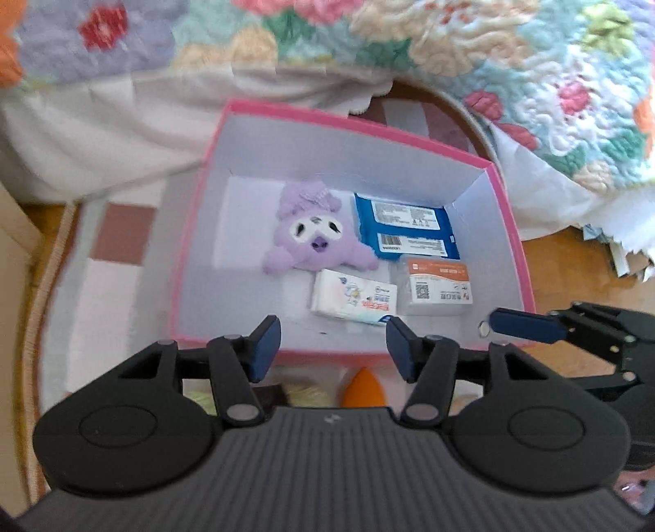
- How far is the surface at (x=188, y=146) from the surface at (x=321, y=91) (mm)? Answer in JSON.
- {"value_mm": 162}
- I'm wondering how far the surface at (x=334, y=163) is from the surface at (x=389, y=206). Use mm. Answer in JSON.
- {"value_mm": 81}
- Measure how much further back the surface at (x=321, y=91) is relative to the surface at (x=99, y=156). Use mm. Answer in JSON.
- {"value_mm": 83}
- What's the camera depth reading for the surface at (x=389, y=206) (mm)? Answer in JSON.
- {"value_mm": 340}
